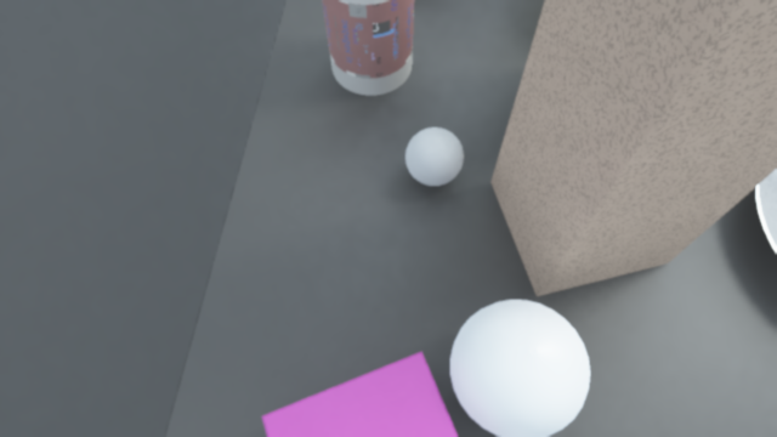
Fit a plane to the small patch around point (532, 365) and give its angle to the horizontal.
About 9°.
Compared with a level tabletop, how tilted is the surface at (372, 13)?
About 90°.
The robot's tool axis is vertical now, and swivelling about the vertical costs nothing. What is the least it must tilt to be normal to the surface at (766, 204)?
About 38°.
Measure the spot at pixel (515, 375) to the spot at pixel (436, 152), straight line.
About 12 cm.
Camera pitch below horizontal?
About 62°.
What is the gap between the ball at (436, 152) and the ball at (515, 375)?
About 8 cm.
